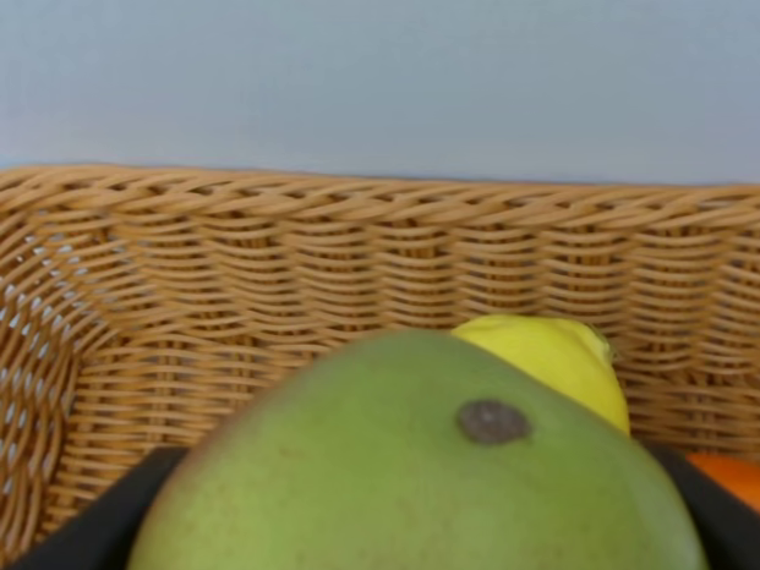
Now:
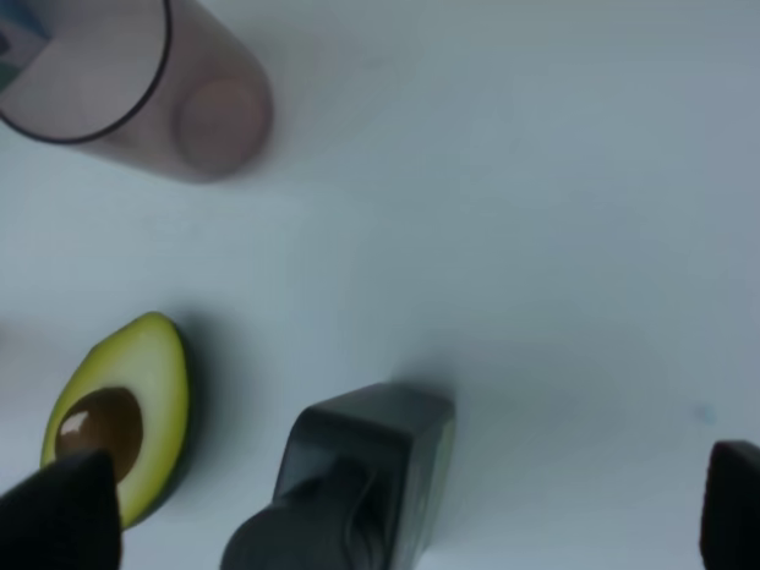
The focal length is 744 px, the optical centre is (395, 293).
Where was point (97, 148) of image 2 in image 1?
out of view
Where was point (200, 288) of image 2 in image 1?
out of view
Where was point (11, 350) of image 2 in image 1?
out of view
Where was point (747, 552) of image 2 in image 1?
on the gripper
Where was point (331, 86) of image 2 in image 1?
out of view
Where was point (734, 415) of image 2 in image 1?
out of view
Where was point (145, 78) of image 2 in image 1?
out of view
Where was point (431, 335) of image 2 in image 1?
out of view
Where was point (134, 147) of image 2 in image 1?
out of view
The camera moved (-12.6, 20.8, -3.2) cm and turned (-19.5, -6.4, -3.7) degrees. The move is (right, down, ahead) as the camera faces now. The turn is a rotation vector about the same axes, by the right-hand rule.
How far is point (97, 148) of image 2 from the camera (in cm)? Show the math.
Same point in image 1: out of view, so can't triangulate
Estimated depth ≈ 23.8 cm
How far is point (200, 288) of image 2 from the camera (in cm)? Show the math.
Same point in image 1: out of view, so can't triangulate
Estimated depth ≈ 32.5 cm
